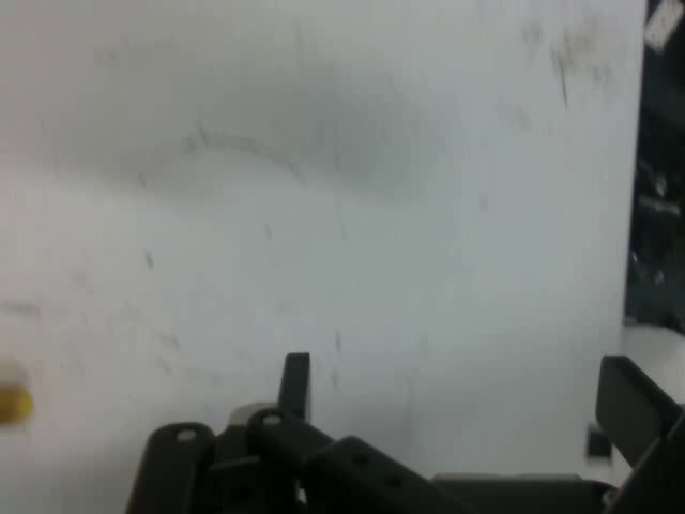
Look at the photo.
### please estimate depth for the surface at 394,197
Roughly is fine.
It's about 0.32 m away.

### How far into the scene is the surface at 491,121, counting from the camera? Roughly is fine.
Approximately 0.32 m.

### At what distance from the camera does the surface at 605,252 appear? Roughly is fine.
Roughly 0.35 m.

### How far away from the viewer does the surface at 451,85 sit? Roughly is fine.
About 0.32 m from the camera.

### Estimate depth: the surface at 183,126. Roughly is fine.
About 0.30 m.

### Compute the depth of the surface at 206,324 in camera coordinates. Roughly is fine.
About 0.32 m.

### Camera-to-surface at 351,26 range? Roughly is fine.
Depth: 0.30 m.

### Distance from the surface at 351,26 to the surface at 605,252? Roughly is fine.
About 0.18 m, straight-line.

